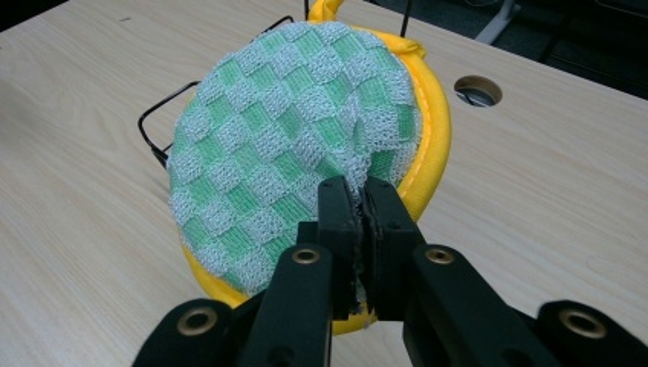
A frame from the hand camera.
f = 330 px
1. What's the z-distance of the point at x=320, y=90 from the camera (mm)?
approximately 106 millimetres
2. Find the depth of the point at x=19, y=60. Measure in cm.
approximately 40.4 centimetres
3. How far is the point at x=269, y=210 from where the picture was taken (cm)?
approximately 10.7 centimetres
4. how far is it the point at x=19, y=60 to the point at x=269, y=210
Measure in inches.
approximately 19.3 inches
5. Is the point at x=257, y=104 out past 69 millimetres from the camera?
yes
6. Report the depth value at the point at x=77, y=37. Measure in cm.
approximately 42.8 centimetres
